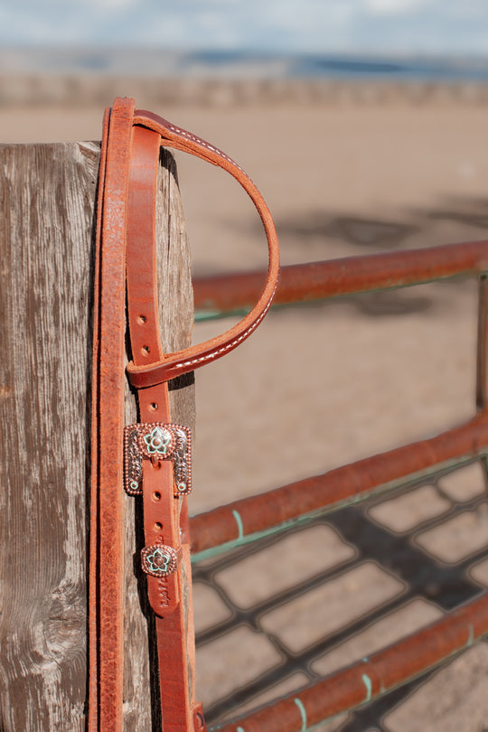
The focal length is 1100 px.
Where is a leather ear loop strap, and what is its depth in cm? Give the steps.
Location: (266, 297)
Edges: (203, 365), (211, 145)
Size in the image = √((211 − 203)² + (365 − 145)²) = 220 px
Physical size ≈ 13.4 cm
Depth = focal length × physical size ÷ size in the image = 1100 × 13.4 ÷ 220 = 67.0 cm
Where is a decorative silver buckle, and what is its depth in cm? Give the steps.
Location: (157, 452)
Edges: (124, 449), (191, 458)
Size in the image = √((191 − 124)² + (458 − 449)²) = 68 px
Physical size ≈ 4.1 cm
Depth = focal length × physical size ÷ size in the image = 1100 × 4.1 ÷ 68 = 66.3 cm
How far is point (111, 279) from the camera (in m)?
0.648
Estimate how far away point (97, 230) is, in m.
0.650
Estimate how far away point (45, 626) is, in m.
0.696
